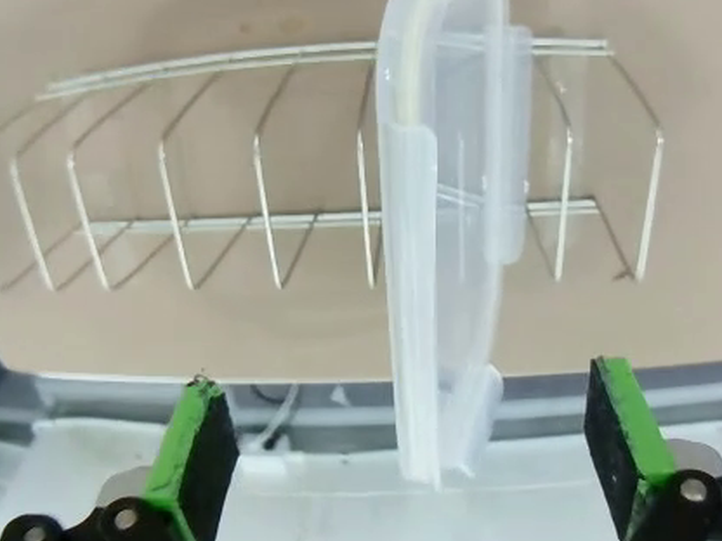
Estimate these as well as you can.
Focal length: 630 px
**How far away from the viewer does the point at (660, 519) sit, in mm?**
84 millimetres.

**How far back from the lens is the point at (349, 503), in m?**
1.480 metres.

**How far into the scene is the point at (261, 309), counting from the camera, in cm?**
36.7 centimetres.

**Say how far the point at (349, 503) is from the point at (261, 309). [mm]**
1242 millimetres.

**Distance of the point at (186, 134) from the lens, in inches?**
12.9 inches.

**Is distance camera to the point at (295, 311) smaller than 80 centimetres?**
Yes.

